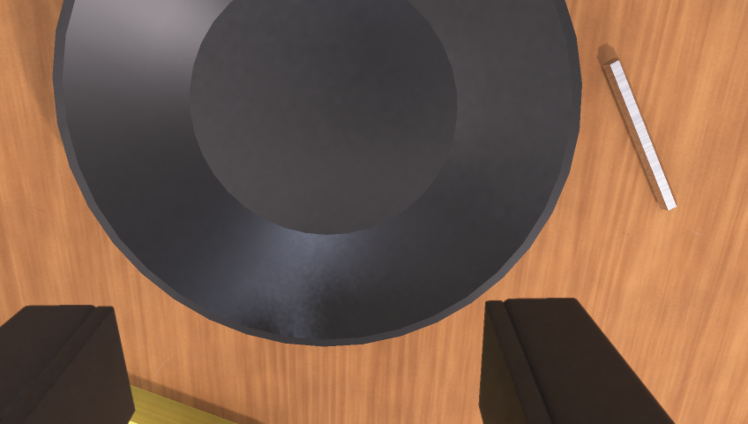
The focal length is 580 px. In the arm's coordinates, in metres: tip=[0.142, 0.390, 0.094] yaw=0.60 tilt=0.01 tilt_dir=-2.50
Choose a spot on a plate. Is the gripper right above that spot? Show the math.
Plate: at (319, 151)
Where the gripper would land: (348, 124)
Gap right in the image ≈ -0.010 m
Gap up in the image ≈ -0.010 m
Image right, in the arm's axes = (cos(yaw), sin(yaw)) = (cos(0.60), sin(0.60)) = (0.825, 0.565)
Image up, in the arm's axes = (-sin(yaw), cos(yaw)) = (-0.565, 0.825)
Move = gap right · image right + gap up · image up = -0.010 · (0.825, 0.565) + (-0.010) · (-0.565, 0.825) = (-0.003, -0.014) m
New position = tip + move = (0.142, 0.390) + (-0.003, -0.014) = (0.139, 0.376) m
Distance to move = √((-0.003)² + (-0.014)²) = 0.014 m
Lined up (within 0.02 m)? 0.014 < 0.02, so yes
